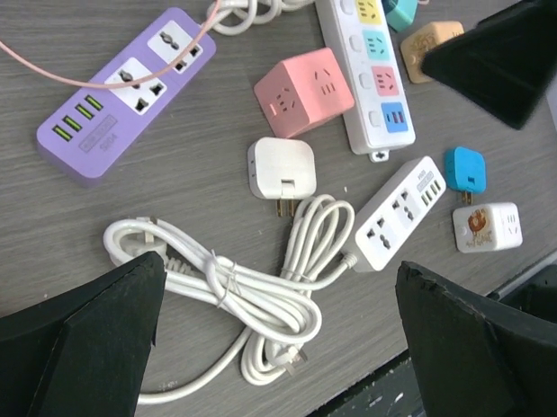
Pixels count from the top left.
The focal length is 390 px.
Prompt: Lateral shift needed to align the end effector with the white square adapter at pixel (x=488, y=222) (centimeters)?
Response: right by 24.2 cm

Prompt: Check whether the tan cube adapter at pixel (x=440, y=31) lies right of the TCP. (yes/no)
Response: yes

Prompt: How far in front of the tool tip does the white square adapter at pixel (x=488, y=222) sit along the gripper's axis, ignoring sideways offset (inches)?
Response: about 8.2 in

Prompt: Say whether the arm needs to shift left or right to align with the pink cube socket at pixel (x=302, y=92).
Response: right

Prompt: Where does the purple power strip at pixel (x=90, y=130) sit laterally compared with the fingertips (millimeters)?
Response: left by 134 mm

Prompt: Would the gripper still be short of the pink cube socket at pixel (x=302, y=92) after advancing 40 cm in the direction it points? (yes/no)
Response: no

